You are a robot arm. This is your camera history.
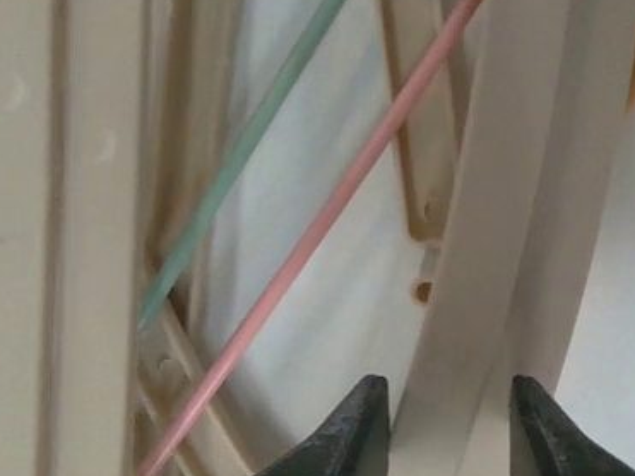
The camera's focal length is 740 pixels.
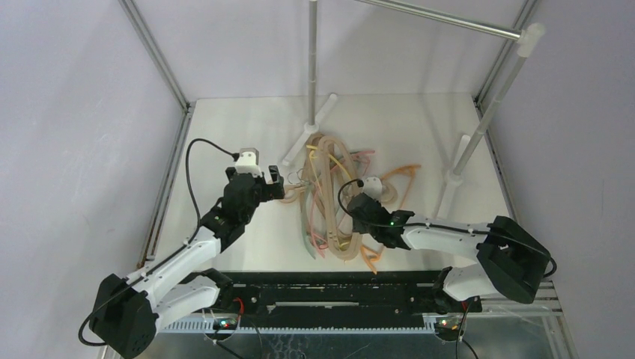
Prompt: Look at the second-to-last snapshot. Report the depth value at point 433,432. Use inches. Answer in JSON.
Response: {"result_in": 5.6}

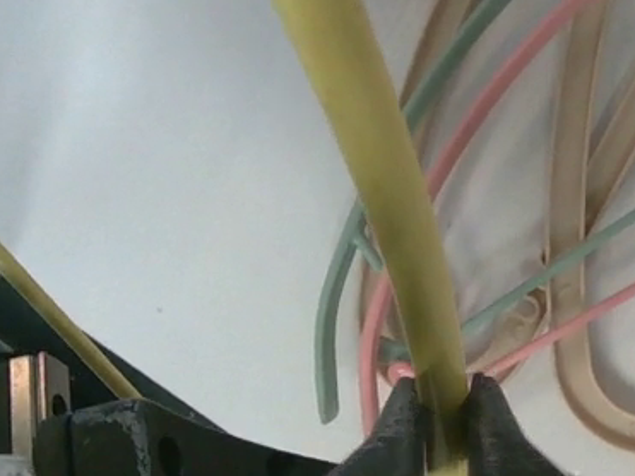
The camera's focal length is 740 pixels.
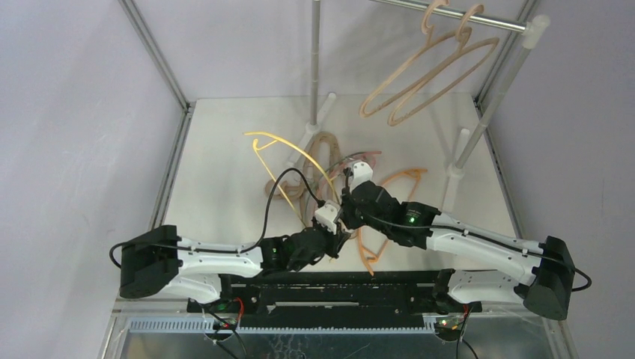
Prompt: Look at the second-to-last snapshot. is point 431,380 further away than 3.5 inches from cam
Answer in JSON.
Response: {"result": true}

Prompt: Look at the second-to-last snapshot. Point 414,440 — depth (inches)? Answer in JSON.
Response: {"result_in": 4.0}

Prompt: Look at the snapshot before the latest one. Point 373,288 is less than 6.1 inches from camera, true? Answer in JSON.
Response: {"result": false}

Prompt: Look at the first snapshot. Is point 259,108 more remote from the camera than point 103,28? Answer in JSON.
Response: {"result": true}

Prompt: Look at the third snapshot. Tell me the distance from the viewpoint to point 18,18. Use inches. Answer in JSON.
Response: {"result_in": 17.4}

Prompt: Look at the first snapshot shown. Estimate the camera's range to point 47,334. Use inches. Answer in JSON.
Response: {"result_in": 6.7}

